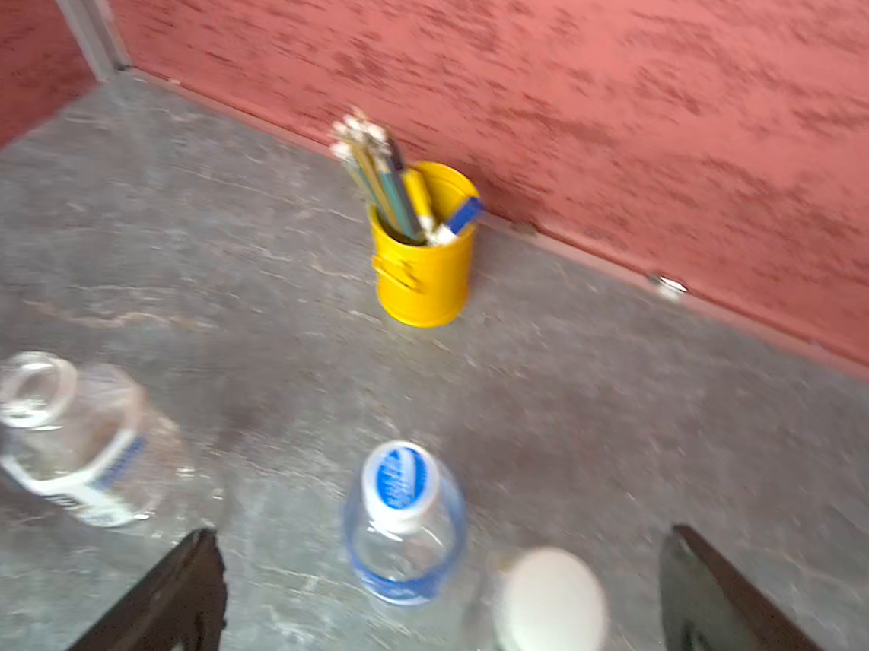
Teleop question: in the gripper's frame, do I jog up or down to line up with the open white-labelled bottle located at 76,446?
down
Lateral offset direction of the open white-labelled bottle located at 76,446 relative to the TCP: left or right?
left
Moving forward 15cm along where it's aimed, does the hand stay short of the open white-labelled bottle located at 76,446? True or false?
false
